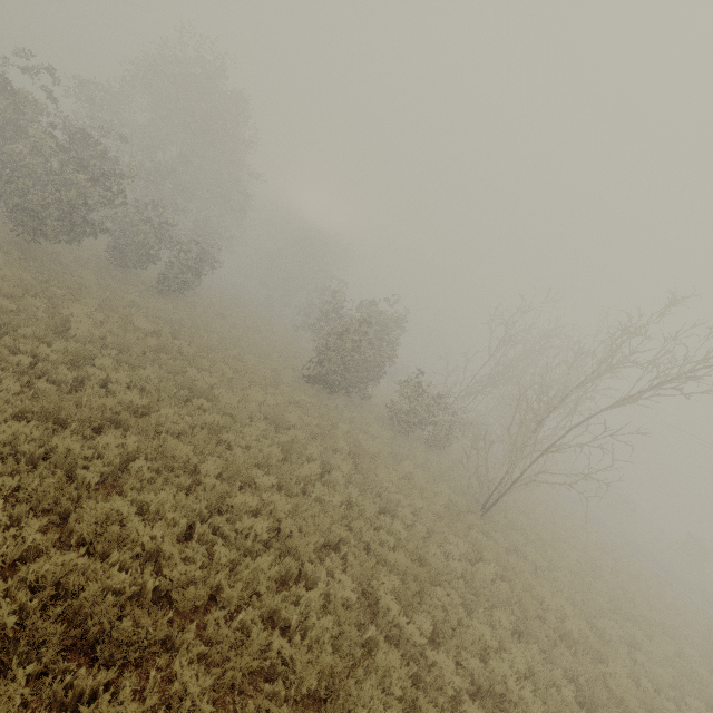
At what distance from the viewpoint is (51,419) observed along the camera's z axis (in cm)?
705

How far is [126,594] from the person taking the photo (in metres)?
4.48

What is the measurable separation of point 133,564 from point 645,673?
1290cm

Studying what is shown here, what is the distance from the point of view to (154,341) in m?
13.3

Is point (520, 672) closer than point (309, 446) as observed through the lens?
Yes

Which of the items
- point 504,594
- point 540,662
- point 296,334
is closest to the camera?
point 540,662

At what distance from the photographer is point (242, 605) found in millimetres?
5473

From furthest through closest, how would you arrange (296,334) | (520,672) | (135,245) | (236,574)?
(296,334)
(135,245)
(520,672)
(236,574)

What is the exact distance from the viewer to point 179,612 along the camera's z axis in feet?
16.6

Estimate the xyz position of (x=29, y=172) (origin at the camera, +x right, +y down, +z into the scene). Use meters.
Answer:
(-13.54, -7.63, 14.76)

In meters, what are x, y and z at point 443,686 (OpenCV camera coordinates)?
(1.39, 5.27, 5.68)

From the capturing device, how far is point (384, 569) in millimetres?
7875

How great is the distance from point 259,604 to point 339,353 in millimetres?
13781

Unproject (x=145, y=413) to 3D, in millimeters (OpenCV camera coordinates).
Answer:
(-5283, 1436, 8922)

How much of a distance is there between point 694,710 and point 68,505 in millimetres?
14736

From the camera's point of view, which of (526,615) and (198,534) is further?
(526,615)

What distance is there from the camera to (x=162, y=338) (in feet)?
48.1

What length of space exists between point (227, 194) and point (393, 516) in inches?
1265

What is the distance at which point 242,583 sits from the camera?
215 inches

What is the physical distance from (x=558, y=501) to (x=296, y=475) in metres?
24.5

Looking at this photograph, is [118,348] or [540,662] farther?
[118,348]

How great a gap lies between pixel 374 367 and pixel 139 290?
46.5ft
